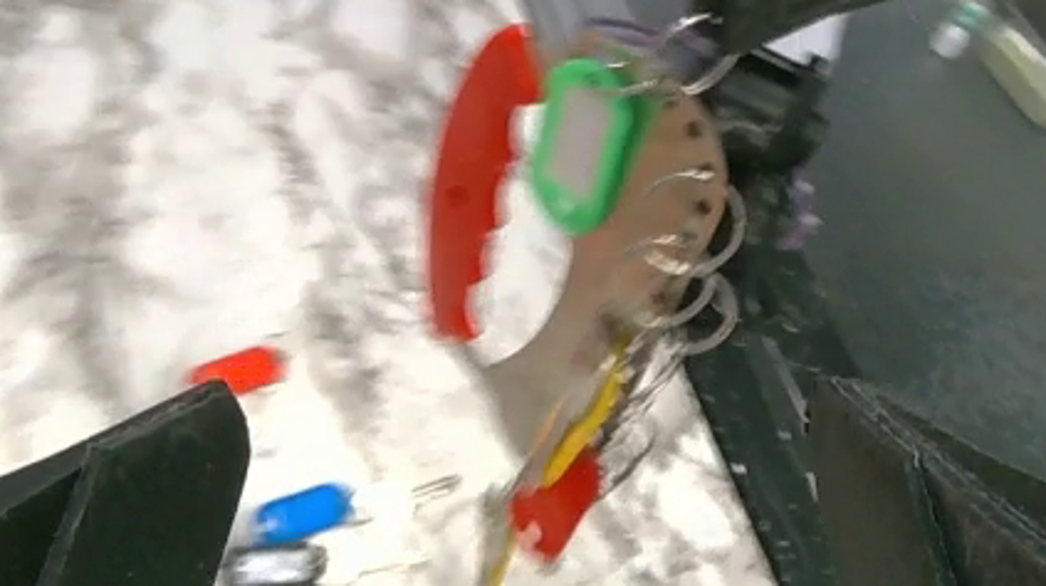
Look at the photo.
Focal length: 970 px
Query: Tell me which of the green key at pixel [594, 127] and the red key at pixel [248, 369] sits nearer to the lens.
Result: green key
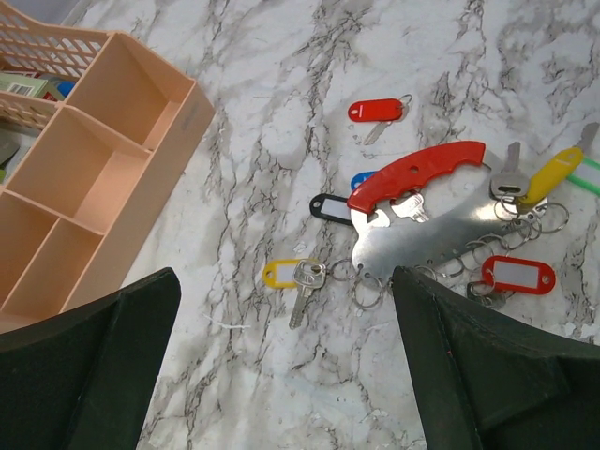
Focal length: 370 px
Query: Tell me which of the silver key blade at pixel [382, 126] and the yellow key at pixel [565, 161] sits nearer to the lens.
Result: yellow key
